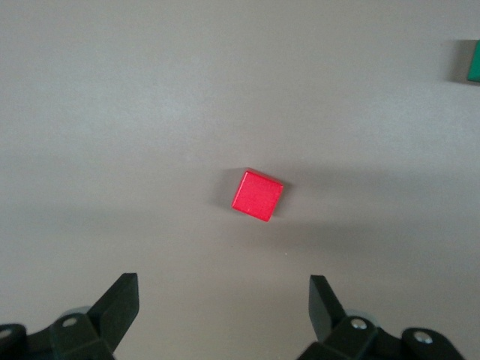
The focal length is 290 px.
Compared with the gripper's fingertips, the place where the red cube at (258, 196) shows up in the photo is higher.
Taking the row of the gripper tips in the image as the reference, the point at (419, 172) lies above it.
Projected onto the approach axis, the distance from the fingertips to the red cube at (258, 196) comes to 7.7 inches.
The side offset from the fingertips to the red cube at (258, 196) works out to 1.2 inches right.
